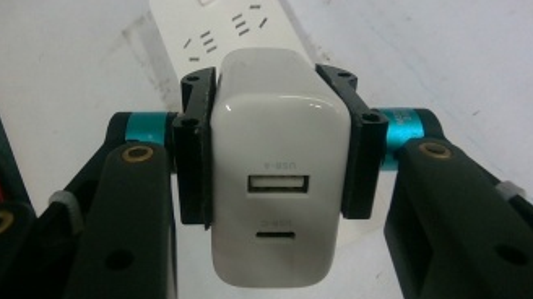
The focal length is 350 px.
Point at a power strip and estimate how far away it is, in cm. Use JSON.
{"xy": [216, 8], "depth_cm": 25.3}
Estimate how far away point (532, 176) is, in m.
0.20
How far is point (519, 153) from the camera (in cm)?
20.9
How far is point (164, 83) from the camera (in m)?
0.28
